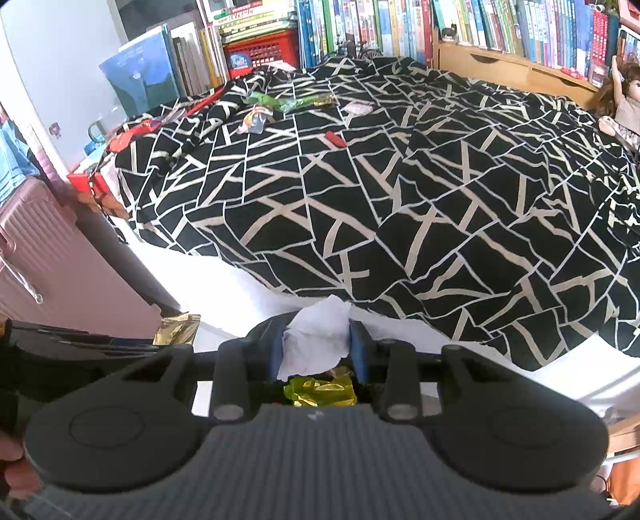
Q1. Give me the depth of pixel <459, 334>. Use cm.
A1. 34.4 cm

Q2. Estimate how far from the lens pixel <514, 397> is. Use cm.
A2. 5.3 cm

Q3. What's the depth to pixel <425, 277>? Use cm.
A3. 29.5 cm

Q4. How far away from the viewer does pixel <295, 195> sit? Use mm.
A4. 368 mm

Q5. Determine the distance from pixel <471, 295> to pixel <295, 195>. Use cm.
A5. 23.9 cm

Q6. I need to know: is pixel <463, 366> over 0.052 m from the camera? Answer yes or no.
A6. Yes

